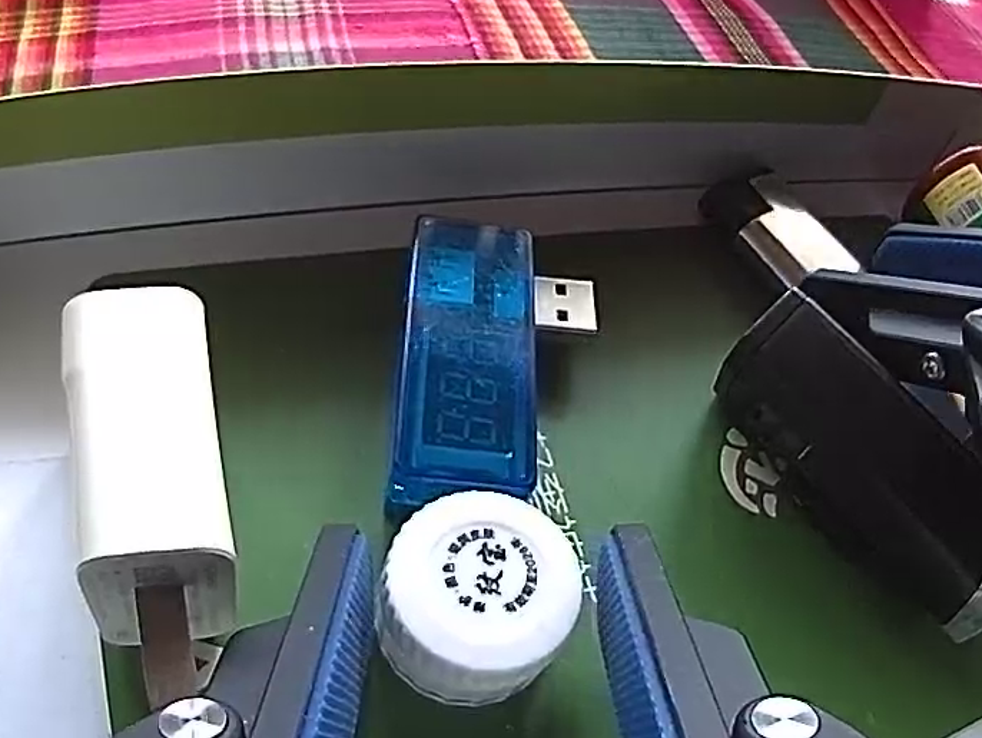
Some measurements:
Input: In the picture, if the black block at [851, 467] slid a little to the left, would the sideways gap between the black block at [851, 467] and the blue USB meter widen?
Output: no
Input: Which of the small white bottle at [483, 598] or the bar would a ball rolled straight from the camera at constant speed hit first, if aimed at each in turn?
Output: the small white bottle
Input: If a sheet slid horizontally across the camera's lens and covered the white charger before the black block at [851, 467], which side did it come in from, right or left?
Output: left
Input: If the items were listed from top to bottom as they appear in the image, would the small white bottle at [483, 598] come after the white charger?
Output: yes
Input: Scanning the photo from the right edge inward, does the small white bottle at [483, 598] show up later than the bar?
Output: yes
Input: Sweeping a ruler's edge top-to-bottom across the picture, which object does it meet first, the bar or the blue USB meter?
Output: the bar
